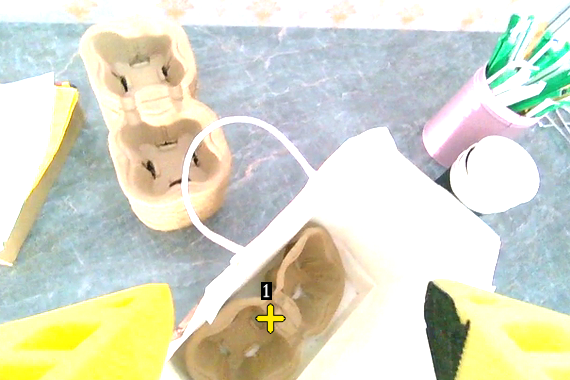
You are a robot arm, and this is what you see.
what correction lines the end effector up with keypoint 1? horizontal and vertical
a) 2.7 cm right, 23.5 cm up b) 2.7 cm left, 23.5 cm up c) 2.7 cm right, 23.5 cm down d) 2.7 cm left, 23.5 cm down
d) 2.7 cm left, 23.5 cm down
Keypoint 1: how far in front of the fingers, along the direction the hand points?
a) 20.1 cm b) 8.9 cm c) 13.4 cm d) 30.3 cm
a) 20.1 cm
